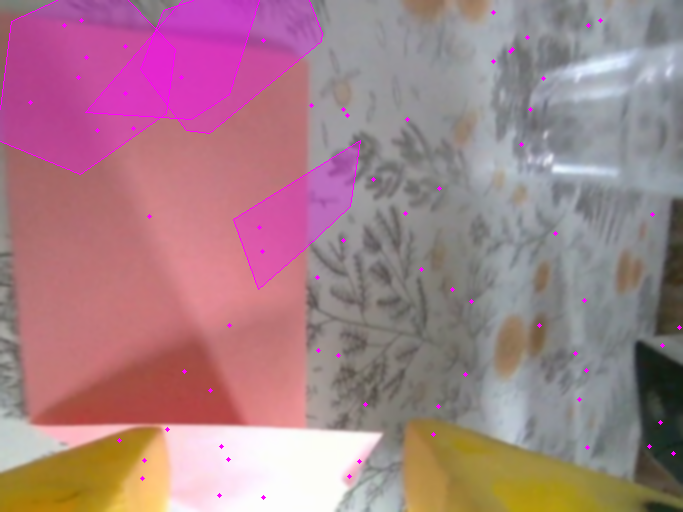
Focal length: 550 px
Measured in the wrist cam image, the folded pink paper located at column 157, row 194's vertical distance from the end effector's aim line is 0.7 inches up.
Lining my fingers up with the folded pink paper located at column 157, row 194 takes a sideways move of 1.4 inches left.
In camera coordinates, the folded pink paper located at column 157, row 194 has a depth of 6.2 inches.
